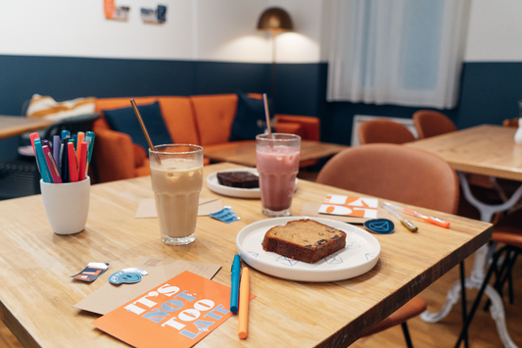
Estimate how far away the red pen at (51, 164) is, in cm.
72.0
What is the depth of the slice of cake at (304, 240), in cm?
66.4
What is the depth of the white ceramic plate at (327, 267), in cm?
64.5
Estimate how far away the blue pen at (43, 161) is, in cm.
71.2
